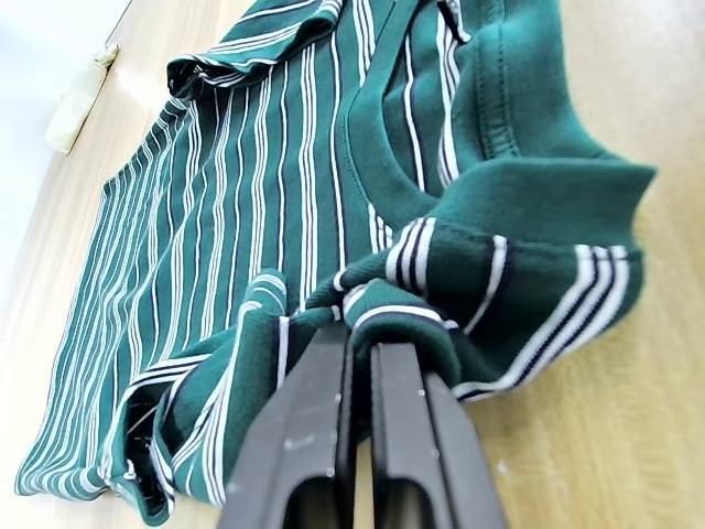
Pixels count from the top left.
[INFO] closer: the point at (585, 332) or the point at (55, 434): the point at (585, 332)
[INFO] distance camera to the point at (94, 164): 469 millimetres
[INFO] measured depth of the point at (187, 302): 202 millimetres
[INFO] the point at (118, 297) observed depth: 274 millimetres
